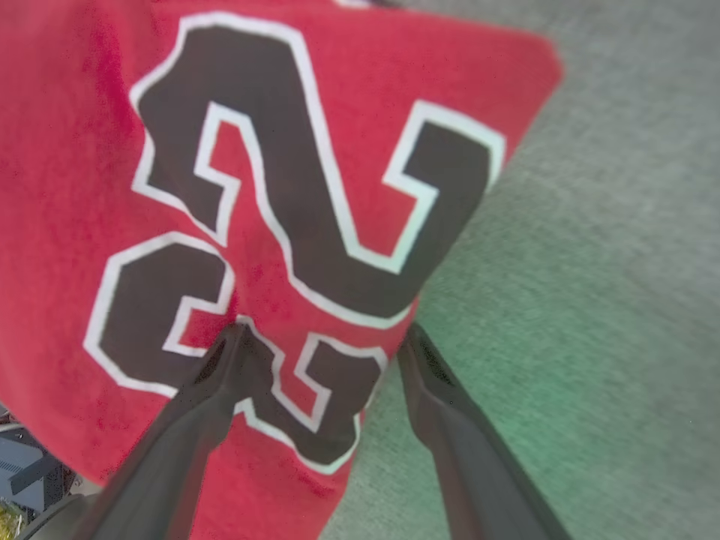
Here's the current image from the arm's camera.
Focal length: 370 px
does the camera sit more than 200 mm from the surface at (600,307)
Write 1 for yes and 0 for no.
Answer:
0
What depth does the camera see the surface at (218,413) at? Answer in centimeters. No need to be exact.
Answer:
Estimated at 8 cm.
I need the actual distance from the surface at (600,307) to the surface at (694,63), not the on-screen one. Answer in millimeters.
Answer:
That's roughly 60 mm.
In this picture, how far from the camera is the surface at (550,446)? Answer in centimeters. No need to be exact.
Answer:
Roughly 11 cm.
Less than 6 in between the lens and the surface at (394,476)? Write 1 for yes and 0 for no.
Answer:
1
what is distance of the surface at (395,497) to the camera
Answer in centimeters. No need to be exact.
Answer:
Looks like 12 cm.
